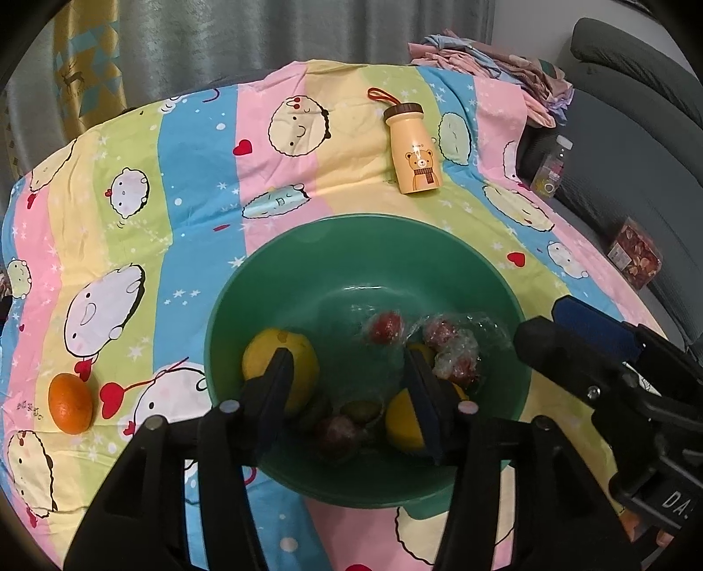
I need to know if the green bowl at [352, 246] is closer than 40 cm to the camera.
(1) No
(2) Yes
(2)

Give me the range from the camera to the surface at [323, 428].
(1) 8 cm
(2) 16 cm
(2)

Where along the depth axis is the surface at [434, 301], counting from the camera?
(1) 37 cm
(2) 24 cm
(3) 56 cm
(2)

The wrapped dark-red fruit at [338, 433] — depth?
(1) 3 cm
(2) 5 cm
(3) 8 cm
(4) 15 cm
(4)

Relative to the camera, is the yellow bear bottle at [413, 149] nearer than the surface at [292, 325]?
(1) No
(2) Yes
(1)

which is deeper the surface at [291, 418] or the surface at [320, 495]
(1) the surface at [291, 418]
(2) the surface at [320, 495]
(1)

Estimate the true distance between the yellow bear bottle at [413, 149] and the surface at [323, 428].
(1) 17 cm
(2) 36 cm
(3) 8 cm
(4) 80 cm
(2)

